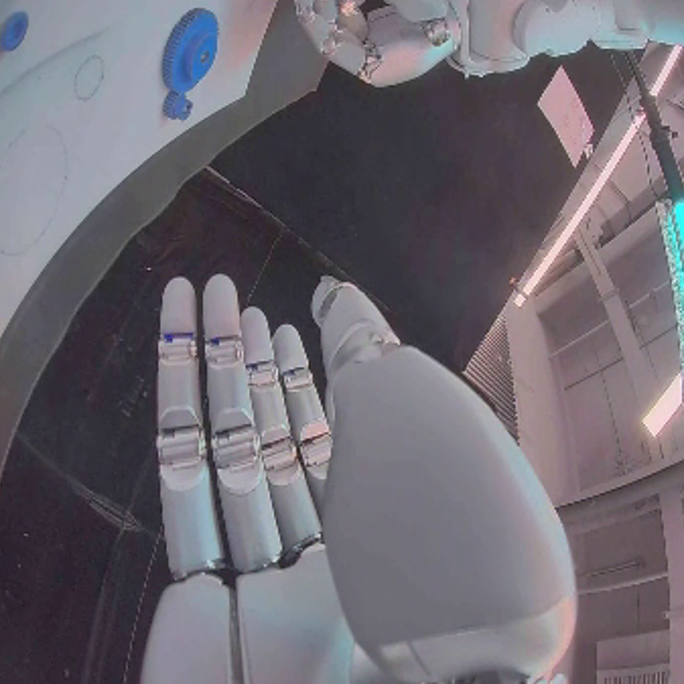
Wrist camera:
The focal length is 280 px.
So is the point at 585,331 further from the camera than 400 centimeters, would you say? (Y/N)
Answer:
N.
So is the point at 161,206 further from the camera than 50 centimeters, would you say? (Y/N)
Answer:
N.
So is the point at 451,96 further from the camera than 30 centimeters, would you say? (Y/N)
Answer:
Y.
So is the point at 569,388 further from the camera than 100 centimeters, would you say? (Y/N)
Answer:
Y.
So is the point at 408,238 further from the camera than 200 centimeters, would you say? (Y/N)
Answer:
N.
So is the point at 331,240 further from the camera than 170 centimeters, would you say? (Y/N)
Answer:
N.
